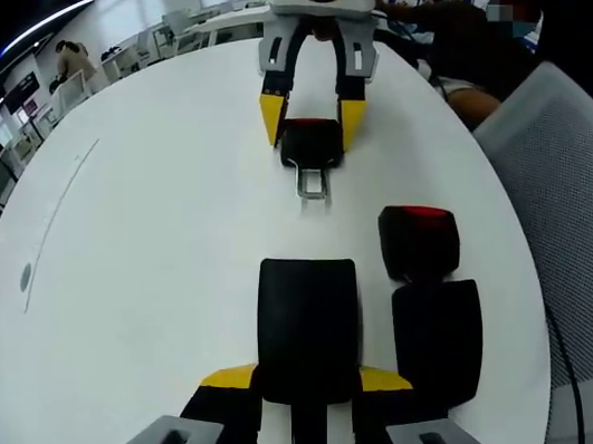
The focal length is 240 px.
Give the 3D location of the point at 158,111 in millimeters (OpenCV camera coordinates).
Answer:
(-197, -167, 274)

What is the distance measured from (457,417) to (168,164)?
327 millimetres

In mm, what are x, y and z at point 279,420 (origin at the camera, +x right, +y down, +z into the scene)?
(-10, 112, 101)

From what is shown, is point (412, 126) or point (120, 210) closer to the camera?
point (120, 210)

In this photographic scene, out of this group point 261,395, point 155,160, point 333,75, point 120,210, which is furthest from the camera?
point 333,75

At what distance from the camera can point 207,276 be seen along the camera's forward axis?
14.8 centimetres

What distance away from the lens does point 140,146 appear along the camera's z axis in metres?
0.230

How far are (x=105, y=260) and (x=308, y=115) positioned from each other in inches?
9.67

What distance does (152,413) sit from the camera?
0.314 feet

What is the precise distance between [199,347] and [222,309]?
2.9cm

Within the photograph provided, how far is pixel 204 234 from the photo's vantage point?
0.540ft

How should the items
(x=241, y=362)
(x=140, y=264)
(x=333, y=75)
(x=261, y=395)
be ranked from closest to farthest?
(x=261, y=395) → (x=241, y=362) → (x=140, y=264) → (x=333, y=75)

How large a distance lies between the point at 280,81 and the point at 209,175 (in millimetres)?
104

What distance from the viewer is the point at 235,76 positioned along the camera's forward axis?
314mm

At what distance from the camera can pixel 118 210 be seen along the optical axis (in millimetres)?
181

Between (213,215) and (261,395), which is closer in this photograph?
(261,395)

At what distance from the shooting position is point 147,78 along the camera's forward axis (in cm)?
37.7

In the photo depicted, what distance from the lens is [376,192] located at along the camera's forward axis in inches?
7.29

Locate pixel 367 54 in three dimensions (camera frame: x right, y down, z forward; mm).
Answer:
(61, -151, 165)

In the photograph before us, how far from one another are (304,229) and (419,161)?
14.1 centimetres

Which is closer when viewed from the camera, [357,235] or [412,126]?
[357,235]

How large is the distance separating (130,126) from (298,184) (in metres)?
0.279

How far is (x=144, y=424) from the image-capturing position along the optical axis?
0.295ft
